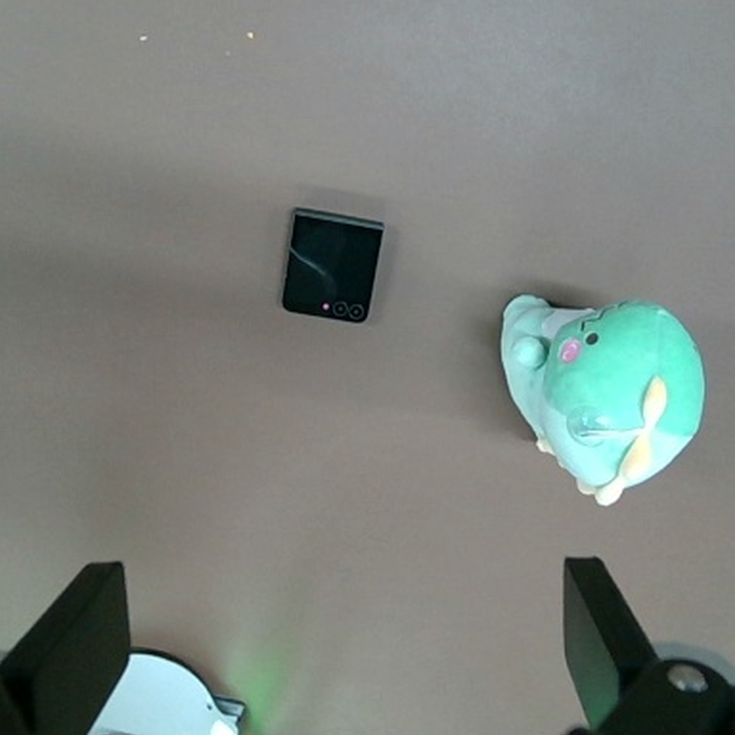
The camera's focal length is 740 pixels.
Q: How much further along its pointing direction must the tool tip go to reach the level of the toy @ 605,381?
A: 28.9cm more.
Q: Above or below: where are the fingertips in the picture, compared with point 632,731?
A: The fingertips appear above point 632,731 in the picture.
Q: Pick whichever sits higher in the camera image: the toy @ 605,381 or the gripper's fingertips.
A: In the camera image, the toy @ 605,381 appears higher than the gripper's fingertips.
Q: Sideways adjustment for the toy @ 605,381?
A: My estimate is 14.3cm to the right.
